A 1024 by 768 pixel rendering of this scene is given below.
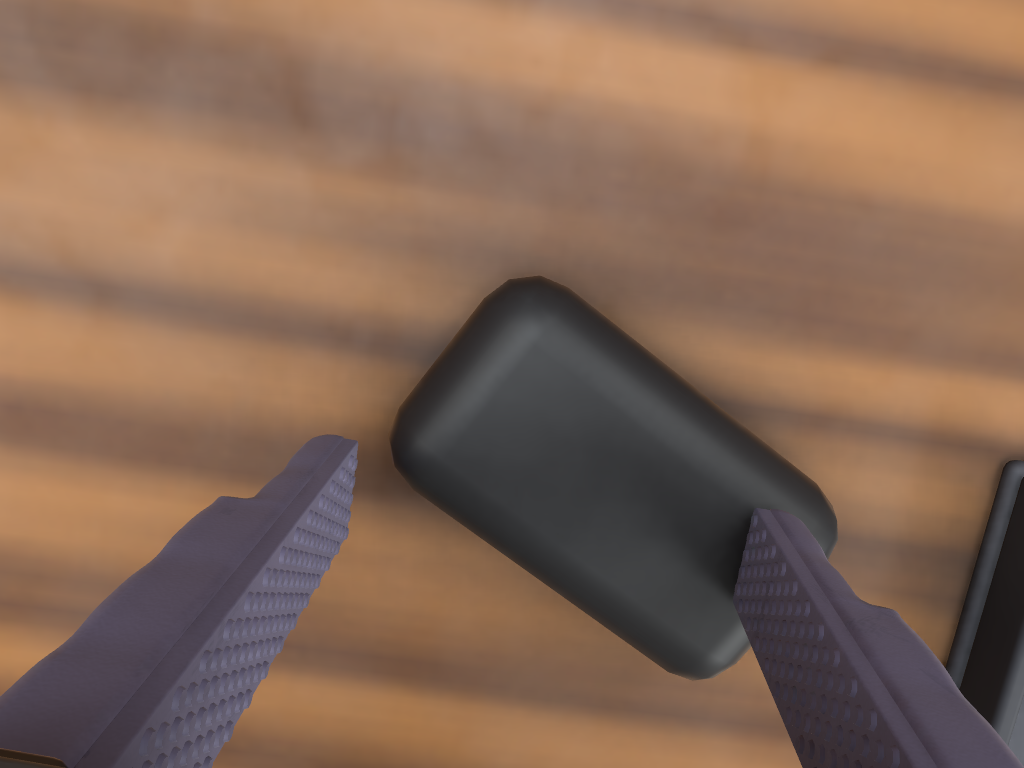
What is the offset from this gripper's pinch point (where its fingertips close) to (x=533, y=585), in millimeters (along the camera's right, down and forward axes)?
(-3, 21, 29)

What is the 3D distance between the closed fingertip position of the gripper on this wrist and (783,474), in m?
0.056

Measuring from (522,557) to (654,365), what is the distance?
0.177 feet

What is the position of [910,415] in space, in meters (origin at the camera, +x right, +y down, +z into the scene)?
(0.102, 0.008, 0.228)

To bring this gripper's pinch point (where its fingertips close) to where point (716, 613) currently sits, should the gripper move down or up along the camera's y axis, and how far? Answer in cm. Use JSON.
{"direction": "down", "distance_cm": 2.2}

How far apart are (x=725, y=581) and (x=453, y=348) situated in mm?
83

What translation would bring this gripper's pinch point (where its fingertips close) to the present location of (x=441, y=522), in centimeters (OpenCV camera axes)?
(-2.6, 0.4, 2.5)

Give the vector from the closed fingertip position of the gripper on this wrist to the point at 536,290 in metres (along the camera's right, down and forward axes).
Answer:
(-0.003, -0.052, -0.010)

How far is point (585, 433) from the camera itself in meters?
0.197

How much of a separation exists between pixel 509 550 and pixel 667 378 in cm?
5.4

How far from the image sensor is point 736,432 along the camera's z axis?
20.5 centimetres

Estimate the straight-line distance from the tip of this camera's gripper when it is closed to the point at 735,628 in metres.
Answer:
0.051

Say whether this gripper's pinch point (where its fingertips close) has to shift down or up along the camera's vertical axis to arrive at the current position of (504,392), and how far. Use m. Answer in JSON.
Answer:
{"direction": "up", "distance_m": 0.030}

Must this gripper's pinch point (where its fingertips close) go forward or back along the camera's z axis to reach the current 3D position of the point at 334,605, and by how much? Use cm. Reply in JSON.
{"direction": "forward", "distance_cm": 2.9}

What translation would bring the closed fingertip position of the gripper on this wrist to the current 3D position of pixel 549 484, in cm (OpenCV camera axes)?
(0.0, -0.9, -0.6)

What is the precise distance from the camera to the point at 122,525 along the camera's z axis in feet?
0.747

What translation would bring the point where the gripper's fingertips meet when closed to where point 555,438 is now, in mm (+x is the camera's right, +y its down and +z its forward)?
(1, -20, -9)

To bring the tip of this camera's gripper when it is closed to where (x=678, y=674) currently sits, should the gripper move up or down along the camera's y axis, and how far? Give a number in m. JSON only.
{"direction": "down", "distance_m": 0.039}

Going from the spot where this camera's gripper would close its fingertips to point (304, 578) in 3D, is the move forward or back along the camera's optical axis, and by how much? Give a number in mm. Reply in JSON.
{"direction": "back", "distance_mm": 40}

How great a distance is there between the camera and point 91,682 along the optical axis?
0.101m
